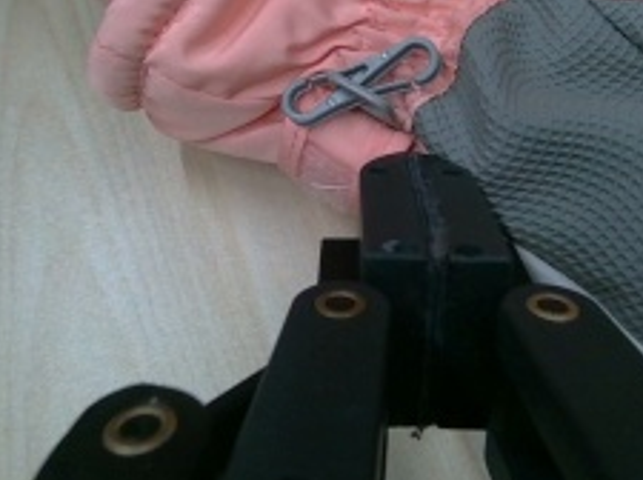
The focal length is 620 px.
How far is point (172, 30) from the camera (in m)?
0.108
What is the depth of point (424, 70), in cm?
10.3
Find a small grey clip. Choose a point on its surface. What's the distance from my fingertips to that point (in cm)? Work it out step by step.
Where the fingertips would meet: pixel (396, 193), depth ~ 11.2 cm
Small grey clip: pixel (350, 84), depth ~ 10.5 cm
Ahead = object depth - fingertip depth = 10.5 - 11.2 = -0.7 cm
Right of the fingertips ~ -0.8 cm
Down from the fingertips ~ -1.9 cm
Total distance = sqrt(ahead**2 + right**2 + down**2) = sqrt((-0.7)**2 + (-0.8)**2 + (-1.9)**2) = 2.2 cm
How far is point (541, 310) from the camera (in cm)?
6.4
